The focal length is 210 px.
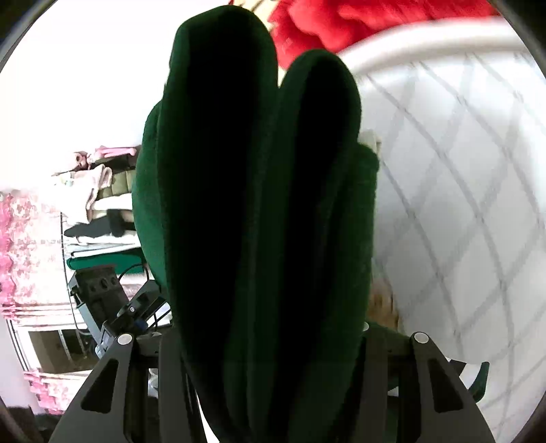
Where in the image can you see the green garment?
(259, 211)

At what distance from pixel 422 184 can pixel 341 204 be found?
0.19 metres

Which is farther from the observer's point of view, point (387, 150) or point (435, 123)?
point (387, 150)

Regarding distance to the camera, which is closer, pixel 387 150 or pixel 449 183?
pixel 449 183

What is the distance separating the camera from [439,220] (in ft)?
0.54

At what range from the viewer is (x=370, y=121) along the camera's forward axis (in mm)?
221

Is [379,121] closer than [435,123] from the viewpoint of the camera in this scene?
No

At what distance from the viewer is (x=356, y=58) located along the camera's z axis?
21.0 cm

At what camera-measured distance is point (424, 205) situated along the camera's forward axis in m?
0.18

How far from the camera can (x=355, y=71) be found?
218 mm

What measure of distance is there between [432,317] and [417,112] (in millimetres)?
227

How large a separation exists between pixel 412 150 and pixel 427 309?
0.18 metres

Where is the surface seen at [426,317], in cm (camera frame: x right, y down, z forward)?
(16.6, 9.5, 16.8)

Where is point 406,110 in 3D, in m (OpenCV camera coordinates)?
(0.154, -0.138, 0.177)

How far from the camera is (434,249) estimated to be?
166 millimetres

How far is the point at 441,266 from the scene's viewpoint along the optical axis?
0.520 ft

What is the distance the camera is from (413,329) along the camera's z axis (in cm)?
18.0

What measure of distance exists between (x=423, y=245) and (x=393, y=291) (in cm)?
6.8
